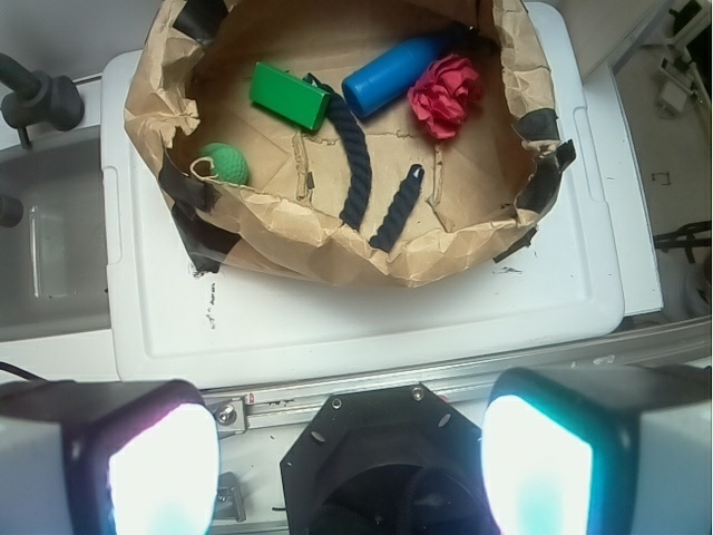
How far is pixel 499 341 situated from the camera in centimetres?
29.7

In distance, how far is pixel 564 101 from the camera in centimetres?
31.3

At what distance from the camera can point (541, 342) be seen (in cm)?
29.8

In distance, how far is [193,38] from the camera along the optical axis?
212 mm

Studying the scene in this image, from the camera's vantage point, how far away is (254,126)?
0.307m

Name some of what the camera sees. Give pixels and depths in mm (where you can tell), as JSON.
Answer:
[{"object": "green block", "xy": [290, 95], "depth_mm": 289}, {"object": "white lid", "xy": [368, 313], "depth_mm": 301}, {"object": "paper basin", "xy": [277, 240]}]

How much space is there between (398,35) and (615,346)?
1.056ft

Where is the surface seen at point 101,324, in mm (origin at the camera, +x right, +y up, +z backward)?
(-215, -47, -324)

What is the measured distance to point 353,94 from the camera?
0.925 feet

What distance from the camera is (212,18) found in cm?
21.7

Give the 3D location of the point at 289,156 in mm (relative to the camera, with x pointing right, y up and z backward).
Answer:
(-41, 97, -305)

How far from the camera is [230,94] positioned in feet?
1.009

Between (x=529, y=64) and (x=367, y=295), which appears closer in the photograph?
(x=529, y=64)

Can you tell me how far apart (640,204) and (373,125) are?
24.8 centimetres

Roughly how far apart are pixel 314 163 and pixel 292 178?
2.3 cm

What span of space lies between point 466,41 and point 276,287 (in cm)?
25.4

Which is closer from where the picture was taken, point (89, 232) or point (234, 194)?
point (234, 194)
